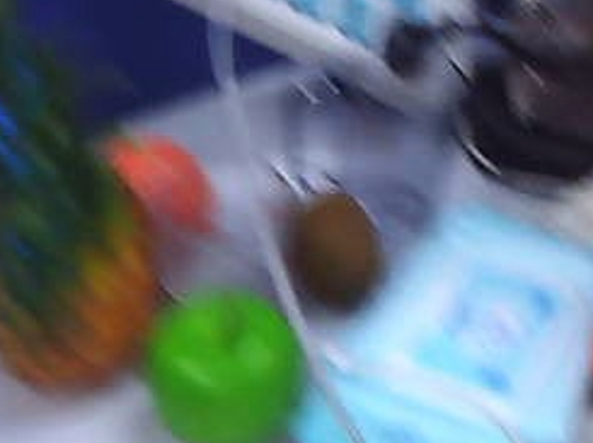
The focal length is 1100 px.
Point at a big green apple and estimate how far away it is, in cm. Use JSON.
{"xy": [226, 364], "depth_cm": 54.0}
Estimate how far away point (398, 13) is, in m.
0.748
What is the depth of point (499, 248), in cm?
64.3
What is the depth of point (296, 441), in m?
0.566
